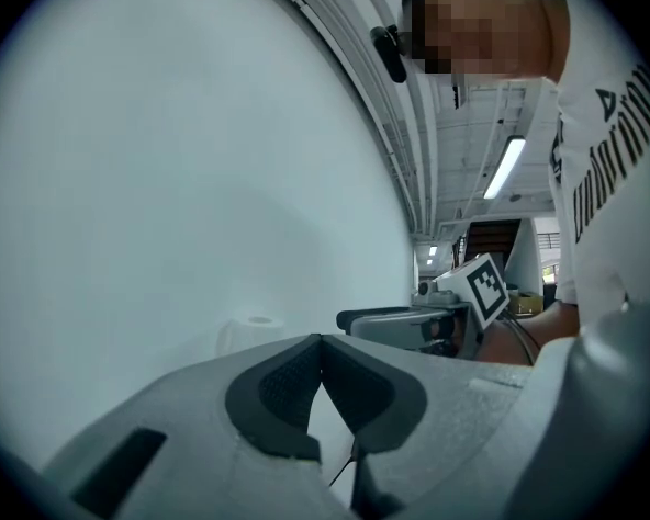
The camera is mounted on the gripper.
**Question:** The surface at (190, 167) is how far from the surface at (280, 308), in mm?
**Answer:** ~321 mm

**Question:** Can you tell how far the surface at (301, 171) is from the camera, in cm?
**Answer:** ~43.4 cm

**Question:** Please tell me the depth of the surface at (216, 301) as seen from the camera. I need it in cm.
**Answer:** ~23.5 cm

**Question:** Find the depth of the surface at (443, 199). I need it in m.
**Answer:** ~2.574 m

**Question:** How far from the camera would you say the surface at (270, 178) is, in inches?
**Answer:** ~13.4 in

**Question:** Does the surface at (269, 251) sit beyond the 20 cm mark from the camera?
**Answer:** yep

